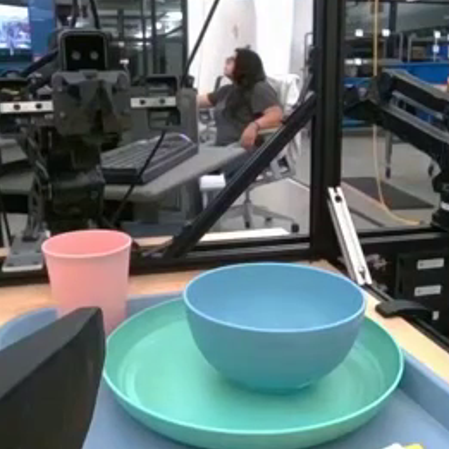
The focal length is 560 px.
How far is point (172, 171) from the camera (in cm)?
115.2
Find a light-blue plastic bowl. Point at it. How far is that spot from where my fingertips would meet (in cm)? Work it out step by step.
Where the fingertips would meet: at (283, 322), depth ≈ 11.0 cm
Light-blue plastic bowl: at (274, 312), depth ≈ 50.5 cm
Ahead = object depth - fingertip depth = 50.5 - 11.0 = 39.5 cm
Right of the fingertips ≈ 2.8 cm
Down from the fingertips ≈ 6.0 cm
Total distance = sqrt(ahead^2 + right^2 + down^2) = sqrt(39.5^2 + 2.8^2 + 6.0^2) = 40.1 cm
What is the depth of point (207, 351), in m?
0.41
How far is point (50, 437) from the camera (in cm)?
8.4
